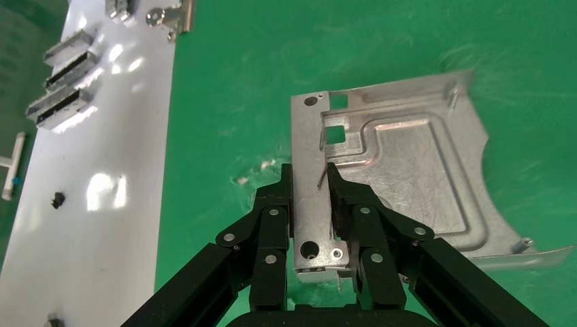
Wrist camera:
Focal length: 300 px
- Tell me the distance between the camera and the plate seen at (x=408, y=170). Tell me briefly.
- Maybe 179 mm.
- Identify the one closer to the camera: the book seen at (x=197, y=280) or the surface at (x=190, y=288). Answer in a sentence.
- I don't see any book in this image.
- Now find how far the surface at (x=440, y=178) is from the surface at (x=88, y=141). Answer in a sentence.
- They're about 566 mm apart.
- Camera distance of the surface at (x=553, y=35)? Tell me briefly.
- 176 mm or so.
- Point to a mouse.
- The camera can't see the mouse from here.
